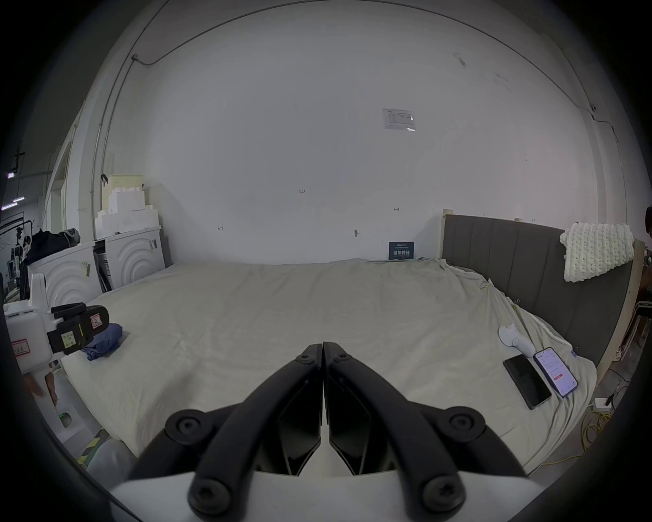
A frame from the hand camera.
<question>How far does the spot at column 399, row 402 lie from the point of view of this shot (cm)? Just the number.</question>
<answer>5.2</answer>
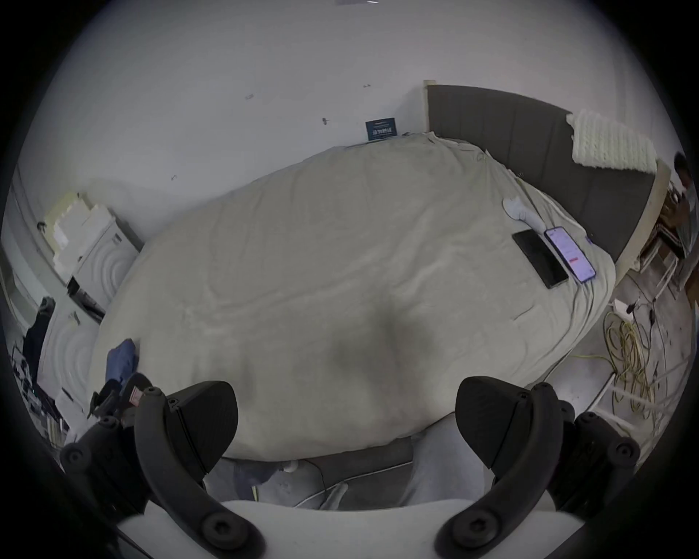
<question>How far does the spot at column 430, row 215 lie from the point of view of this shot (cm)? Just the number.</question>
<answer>45.9</answer>
